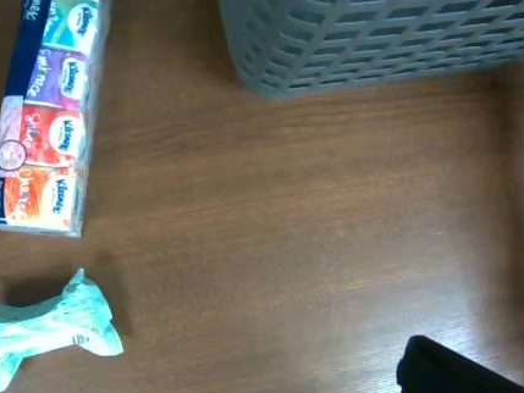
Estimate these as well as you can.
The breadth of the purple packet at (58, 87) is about 0.048 m.
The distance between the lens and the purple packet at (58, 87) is 0.348 m.
